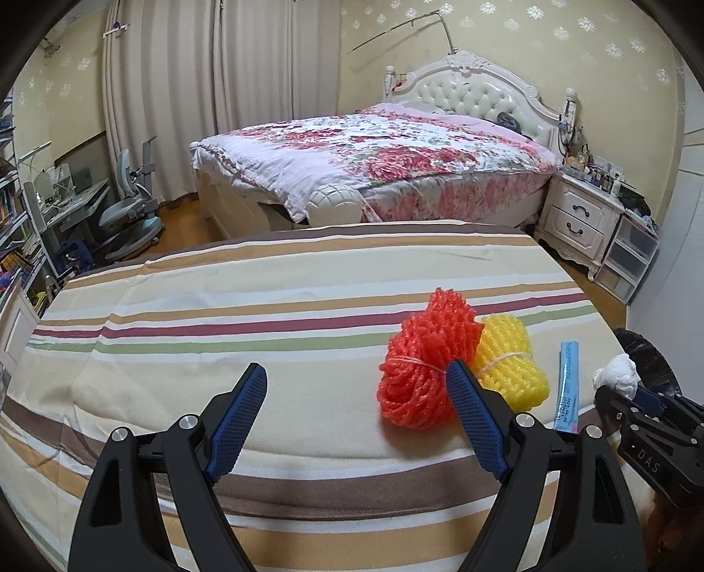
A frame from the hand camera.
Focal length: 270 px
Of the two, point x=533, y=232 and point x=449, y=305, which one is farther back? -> point x=533, y=232
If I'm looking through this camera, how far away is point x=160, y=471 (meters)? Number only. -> 0.06
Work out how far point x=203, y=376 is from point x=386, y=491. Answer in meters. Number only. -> 0.15
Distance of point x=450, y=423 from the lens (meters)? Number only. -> 0.15
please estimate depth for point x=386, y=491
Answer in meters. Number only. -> 0.12
